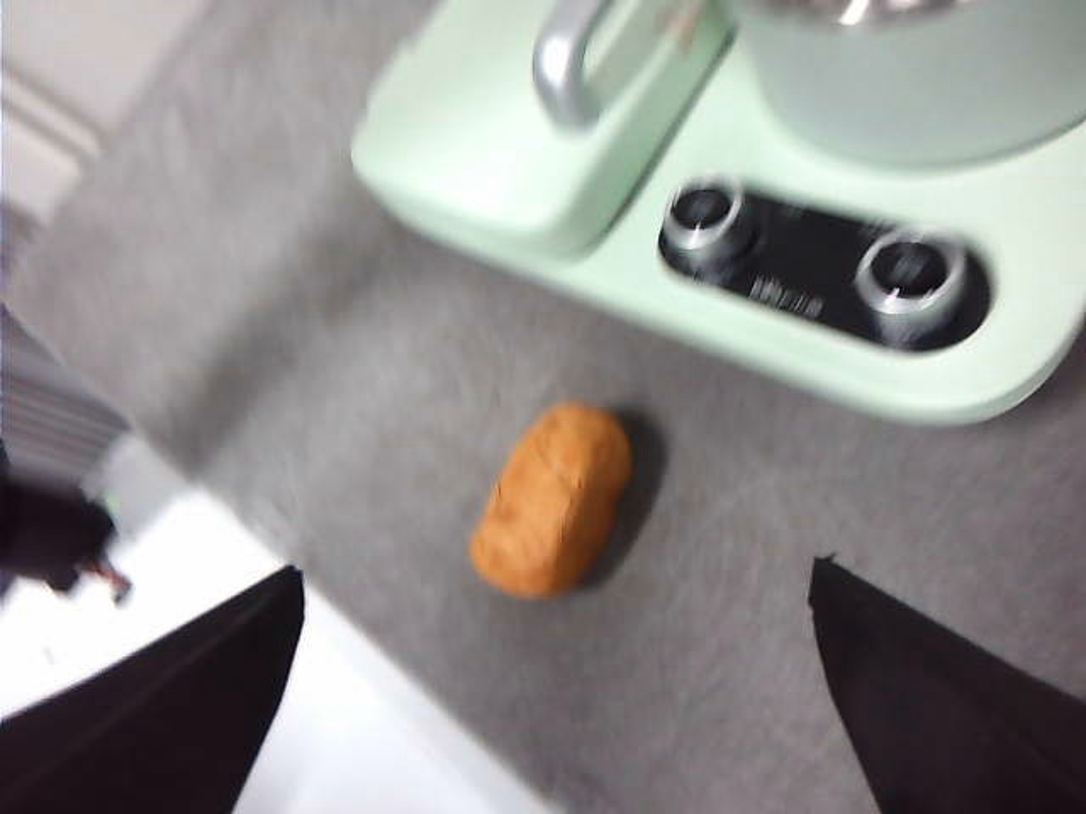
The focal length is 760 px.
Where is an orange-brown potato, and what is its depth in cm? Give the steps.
Location: (548, 516)
Opposite edges: (516, 594), (594, 409)
Apparent size = √((594 - 516)² + (594 - 409)²) = 201 px
Physical size ≈ 8.9 cm
Depth = focal length × physical size / apparent size = 760 × 8.9 / 201 = 33.7 cm
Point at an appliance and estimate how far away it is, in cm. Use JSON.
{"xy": [632, 165], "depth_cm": 34.5}
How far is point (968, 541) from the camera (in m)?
0.292
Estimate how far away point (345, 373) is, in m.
0.480
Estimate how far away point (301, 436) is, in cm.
47.7
